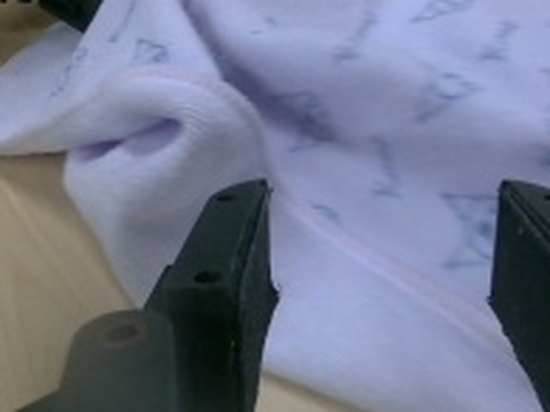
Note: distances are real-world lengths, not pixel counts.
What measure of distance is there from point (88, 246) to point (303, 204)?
0.296 ft

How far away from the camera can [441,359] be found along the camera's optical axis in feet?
0.564

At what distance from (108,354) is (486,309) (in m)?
0.137

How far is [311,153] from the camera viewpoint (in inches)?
9.17

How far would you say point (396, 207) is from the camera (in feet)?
0.682

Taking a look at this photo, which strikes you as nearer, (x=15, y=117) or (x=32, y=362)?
(x=32, y=362)

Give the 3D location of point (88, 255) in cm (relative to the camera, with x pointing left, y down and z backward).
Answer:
(7.2, 1.9, -24.8)

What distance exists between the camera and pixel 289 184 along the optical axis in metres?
0.230

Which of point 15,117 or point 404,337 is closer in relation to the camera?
point 404,337

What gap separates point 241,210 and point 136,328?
0.096ft

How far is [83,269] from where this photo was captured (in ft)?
0.800

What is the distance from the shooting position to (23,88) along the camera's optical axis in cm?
33.0

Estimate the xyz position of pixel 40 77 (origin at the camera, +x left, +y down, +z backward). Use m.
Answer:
(0.123, -0.068, -0.333)

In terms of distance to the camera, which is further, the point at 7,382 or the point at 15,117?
the point at 15,117

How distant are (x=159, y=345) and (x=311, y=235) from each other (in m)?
0.147

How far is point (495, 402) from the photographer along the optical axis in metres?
0.161

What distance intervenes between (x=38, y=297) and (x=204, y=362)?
18.7cm

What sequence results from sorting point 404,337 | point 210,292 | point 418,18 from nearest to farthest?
point 210,292, point 404,337, point 418,18

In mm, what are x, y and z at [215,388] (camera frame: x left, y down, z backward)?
(7, 22, -76)

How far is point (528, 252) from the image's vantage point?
0.085 metres

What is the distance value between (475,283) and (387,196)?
0.145 ft

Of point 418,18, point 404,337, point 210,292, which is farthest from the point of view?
point 418,18

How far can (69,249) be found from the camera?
253 millimetres
